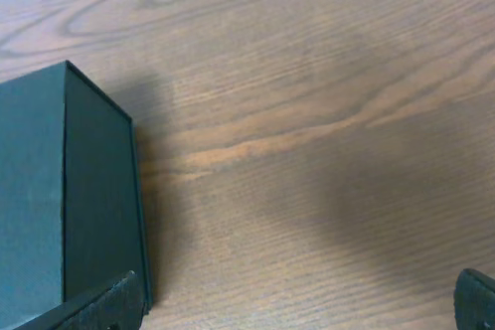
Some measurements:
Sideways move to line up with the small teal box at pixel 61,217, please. Left: 5.4 inches
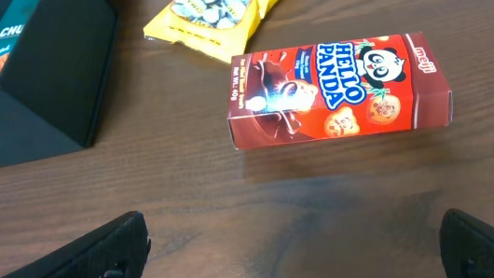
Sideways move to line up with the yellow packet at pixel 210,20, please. Left: 2.9 inches
